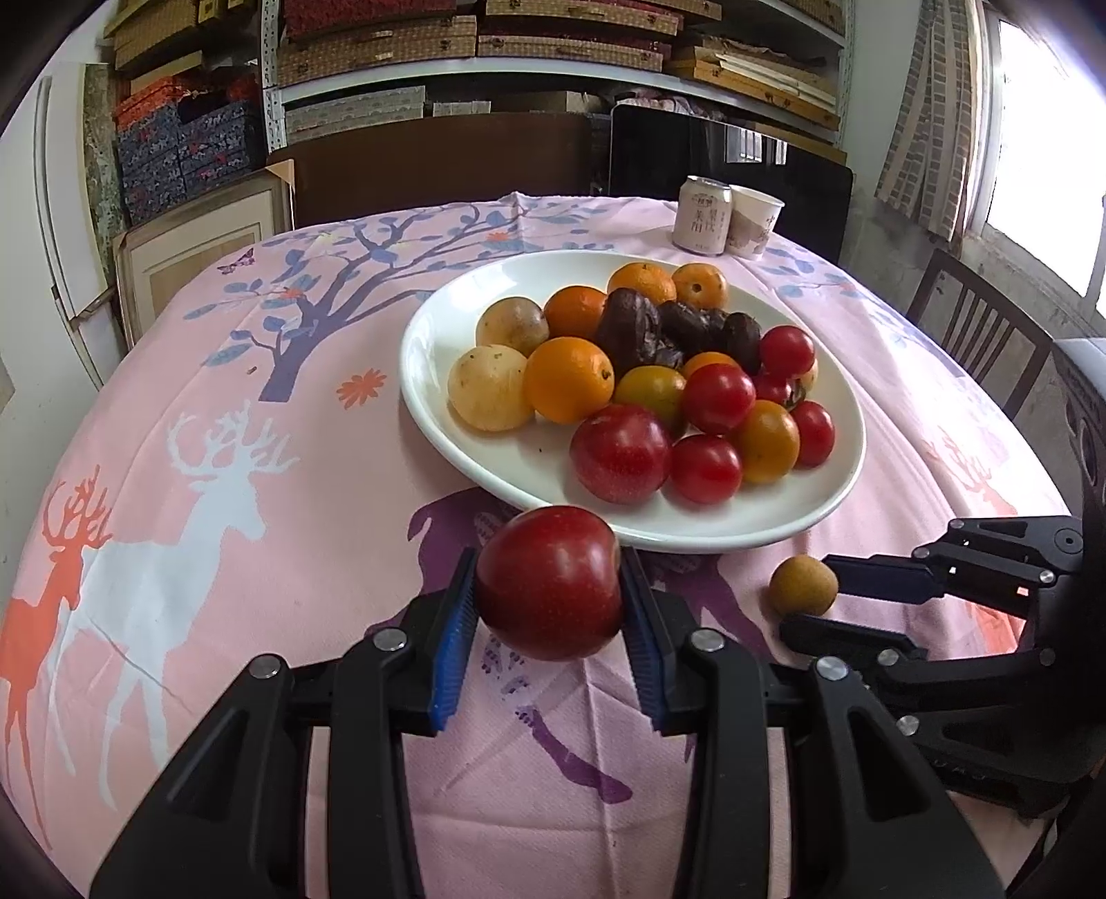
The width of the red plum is 0.03 m.
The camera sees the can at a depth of 0.40 m.
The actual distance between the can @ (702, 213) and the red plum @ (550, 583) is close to 0.47 m.
